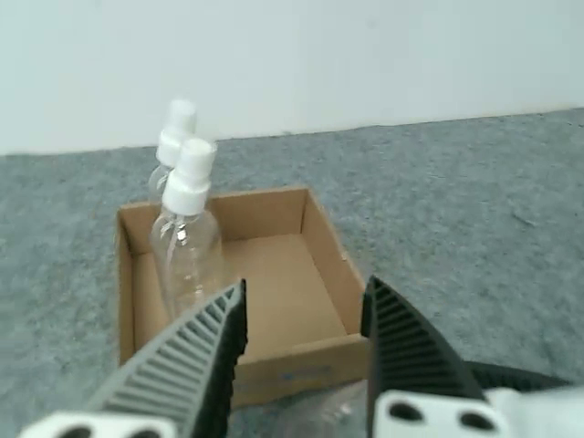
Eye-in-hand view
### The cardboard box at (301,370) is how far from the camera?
Roughly 9.4 inches.

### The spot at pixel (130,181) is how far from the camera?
Roughly 14.8 inches.

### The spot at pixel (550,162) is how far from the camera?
Roughly 18.5 inches.

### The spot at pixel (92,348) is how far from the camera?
Roughly 10.3 inches.

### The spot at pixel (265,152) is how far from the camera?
Roughly 18.1 inches.

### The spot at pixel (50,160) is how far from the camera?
Roughly 15.3 inches.

